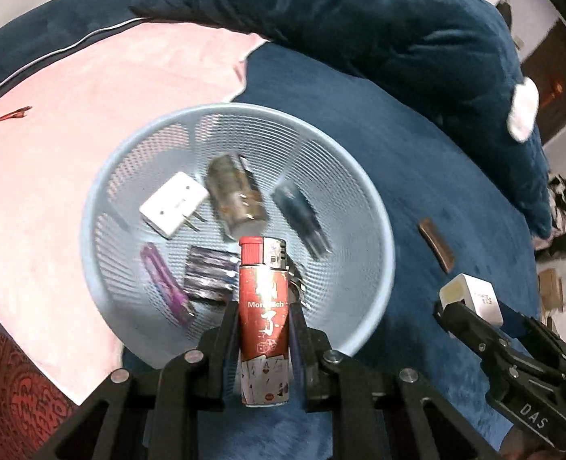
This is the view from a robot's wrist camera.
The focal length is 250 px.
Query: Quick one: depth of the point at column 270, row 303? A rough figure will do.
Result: 11 cm.
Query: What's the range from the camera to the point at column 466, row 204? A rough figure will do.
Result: 44 cm.
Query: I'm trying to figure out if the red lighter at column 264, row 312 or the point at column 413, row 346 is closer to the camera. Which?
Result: The red lighter at column 264, row 312.
